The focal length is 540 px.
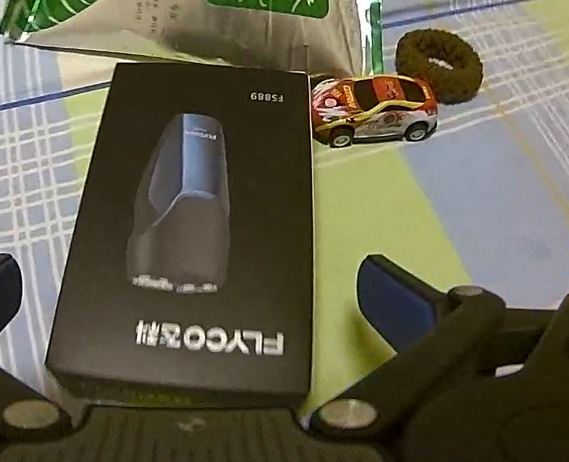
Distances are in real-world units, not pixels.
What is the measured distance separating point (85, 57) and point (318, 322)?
170 millimetres

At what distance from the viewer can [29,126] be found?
228 mm

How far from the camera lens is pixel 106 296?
157mm

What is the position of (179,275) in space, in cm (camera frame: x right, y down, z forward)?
(-3.2, 1.4, 16.3)

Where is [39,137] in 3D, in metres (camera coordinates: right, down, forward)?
(-0.112, -0.041, 0.226)

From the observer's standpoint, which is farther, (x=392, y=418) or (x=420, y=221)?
(x=420, y=221)

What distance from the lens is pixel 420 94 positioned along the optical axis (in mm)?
243

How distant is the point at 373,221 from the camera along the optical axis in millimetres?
231

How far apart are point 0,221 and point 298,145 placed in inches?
5.07

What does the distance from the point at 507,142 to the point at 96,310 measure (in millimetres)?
210

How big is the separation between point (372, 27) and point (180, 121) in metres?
0.120

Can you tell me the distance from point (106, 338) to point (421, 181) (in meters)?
0.156

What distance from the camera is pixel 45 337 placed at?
19.1 centimetres

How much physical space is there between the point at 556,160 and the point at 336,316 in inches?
5.78

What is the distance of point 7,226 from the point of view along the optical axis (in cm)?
20.7

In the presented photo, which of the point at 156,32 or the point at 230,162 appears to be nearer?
the point at 230,162

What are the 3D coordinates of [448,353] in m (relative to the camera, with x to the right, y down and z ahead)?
(0.027, 0.021, 0.084)

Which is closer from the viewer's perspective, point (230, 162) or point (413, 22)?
point (230, 162)

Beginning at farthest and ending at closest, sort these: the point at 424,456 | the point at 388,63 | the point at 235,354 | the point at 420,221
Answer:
the point at 388,63
the point at 420,221
the point at 235,354
the point at 424,456

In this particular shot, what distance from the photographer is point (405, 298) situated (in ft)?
0.399

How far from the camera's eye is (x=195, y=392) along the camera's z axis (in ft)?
0.500

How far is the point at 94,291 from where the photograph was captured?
157 millimetres

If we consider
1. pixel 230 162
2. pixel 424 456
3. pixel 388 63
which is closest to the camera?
pixel 424 456
